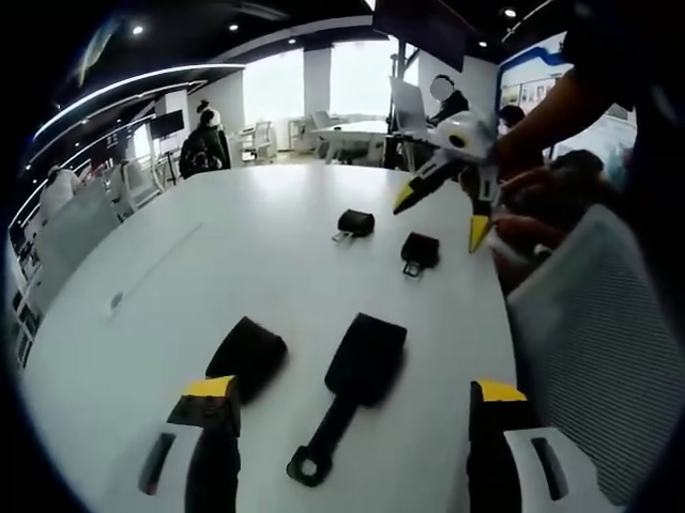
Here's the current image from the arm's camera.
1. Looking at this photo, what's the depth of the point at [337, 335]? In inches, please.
8.6 inches.
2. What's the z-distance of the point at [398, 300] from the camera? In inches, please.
10.0 inches.
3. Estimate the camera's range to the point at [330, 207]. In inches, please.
16.9 inches.
